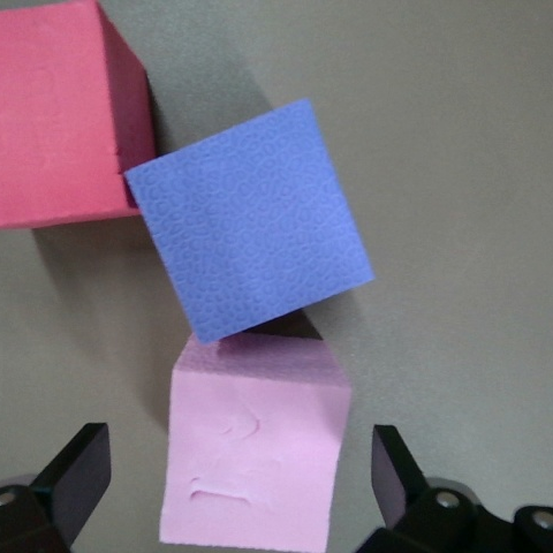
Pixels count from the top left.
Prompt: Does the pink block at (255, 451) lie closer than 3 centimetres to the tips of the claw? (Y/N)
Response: Y

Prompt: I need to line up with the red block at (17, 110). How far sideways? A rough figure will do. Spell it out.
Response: left six centimetres

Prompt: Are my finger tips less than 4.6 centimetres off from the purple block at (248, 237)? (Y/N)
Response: N

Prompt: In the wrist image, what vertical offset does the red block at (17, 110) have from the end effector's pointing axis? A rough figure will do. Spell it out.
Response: up twelve centimetres

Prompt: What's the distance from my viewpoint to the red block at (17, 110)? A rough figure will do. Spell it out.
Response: thirteen centimetres

